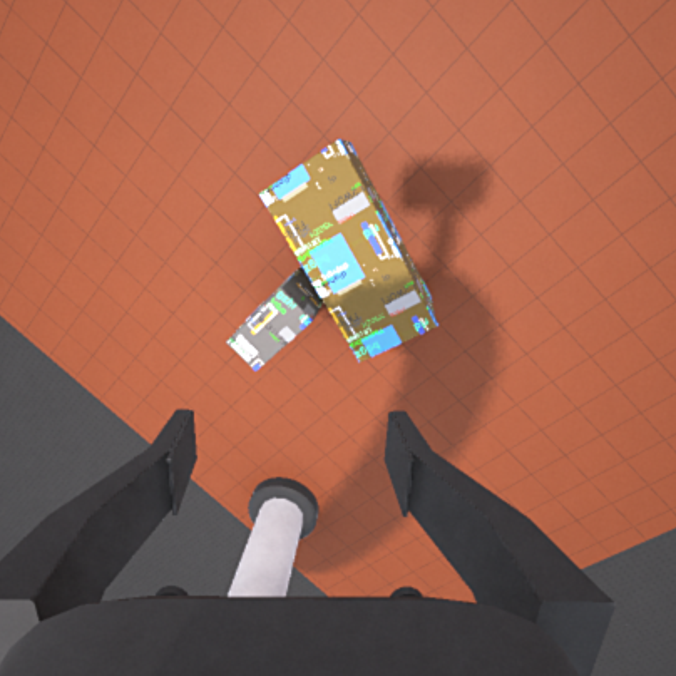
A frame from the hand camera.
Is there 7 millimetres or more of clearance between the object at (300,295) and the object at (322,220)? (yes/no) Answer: Yes.
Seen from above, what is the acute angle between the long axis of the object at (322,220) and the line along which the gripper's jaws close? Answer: 57 deg.
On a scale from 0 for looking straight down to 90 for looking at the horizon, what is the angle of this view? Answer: 22 deg.
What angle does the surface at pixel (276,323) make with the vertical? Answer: 90 deg.
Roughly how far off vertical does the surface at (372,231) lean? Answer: 90 deg.
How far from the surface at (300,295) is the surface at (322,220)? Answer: 66 millimetres.
